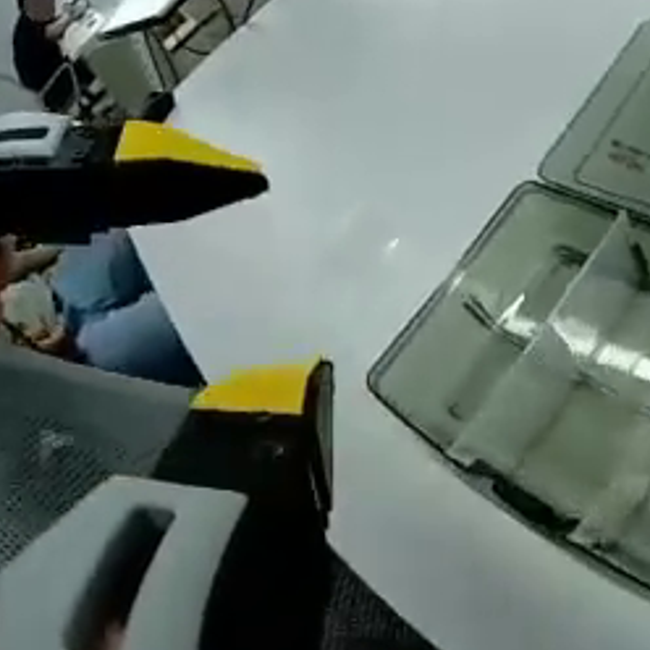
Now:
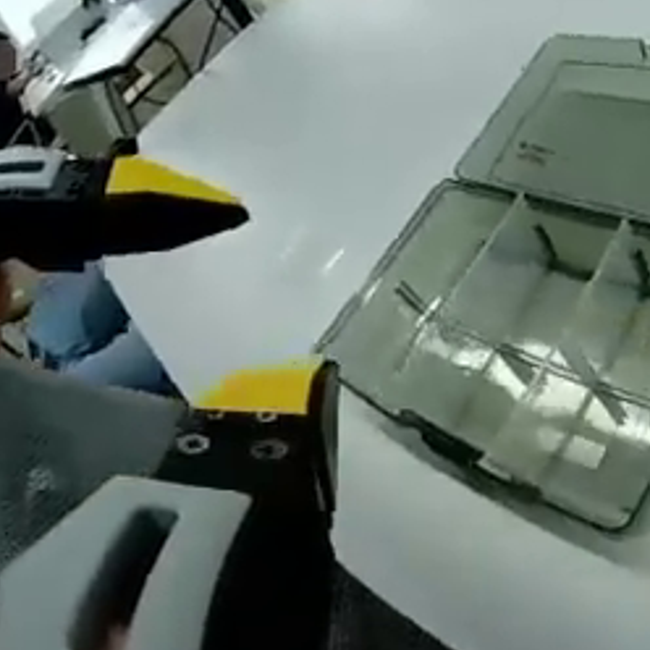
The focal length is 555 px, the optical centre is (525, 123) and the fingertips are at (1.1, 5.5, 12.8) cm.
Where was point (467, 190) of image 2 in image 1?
[552, 195]
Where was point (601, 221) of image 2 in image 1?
out of view
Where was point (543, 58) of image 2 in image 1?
[639, 44]
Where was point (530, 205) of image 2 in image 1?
[630, 223]
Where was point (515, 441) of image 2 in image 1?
[595, 491]
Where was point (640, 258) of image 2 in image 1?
out of view
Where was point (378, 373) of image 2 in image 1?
[442, 405]
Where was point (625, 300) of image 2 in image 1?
out of view
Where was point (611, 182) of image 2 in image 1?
out of view
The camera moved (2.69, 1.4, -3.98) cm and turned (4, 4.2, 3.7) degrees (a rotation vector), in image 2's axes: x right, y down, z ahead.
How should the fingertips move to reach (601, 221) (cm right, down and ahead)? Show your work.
In image 1: out of view, so can't triangulate
Depth ≈ 23.9 cm
Right of the camera = (x − centre x) × depth ÷ focal length = (601 − 525) × 23.9 ÷ 555 = 3.3 cm
Down from the camera = (y − centre y) × depth ÷ focal length = (221 − 123) × 23.9 ÷ 555 = 4.2 cm
Offset = (right, down, depth) − fingertips = (3.3, 4.2, 23.9) − (1.1, 5.5, 12.8) = (2.2, -1.3, 11.1) cm
If I closed now, would that point be between the fingertips? no
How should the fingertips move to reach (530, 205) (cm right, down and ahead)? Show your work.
In image 1: (630, 223)
Lens distortion: small
Without the rotation = (630, 223) rotated by (-4, -4.2, -3.7) degrees = (597, 256)
Parallax in x = 597 − 530 = 67 px
Pixels from centre = 597 − 525 = 72 px
Depth = (focal length × move right − pixels from centre × move ahead) ÷ parallax = (555 × 2.69 − 72 × (-3.98)) ÷ 67 = (1492.95 − (-286.56)) ÷ 67 = 1779.51 ÷ 67 = 26.6 cm
Right of the camera = (x − centre x) × depth ÷ focal length = (530 − 525) × 26.6 ÷ 555 = 0.2 cm
Down from the camera = (y − centre y) × depth ÷ focal length = (205 − 123) × 26.6 ÷ 555 = 3.9 cm
Offset = (right, down, depth) − fingertips = (0.2, 3.9, 26.6) − (1.1, 5.5, 12.8) = (-0.9, -1.6, 13.8) cm
If I closed now, would that point be between the fingertips? no
